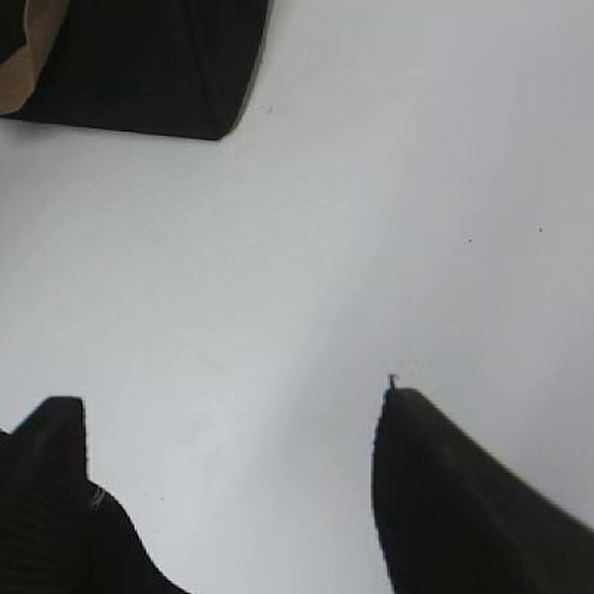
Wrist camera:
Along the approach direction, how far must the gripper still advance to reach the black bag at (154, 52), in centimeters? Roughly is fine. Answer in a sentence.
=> Counting only the direction the gripper points, the black bag at (154, 52) is ahead of the jaw tips by 28 centimeters.
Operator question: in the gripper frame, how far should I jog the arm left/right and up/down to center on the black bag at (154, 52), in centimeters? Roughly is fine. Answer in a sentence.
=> To line the gripper up with the black bag at (154, 52) in its own frame, it should move 3 centimeters left and 4 centimeters up.
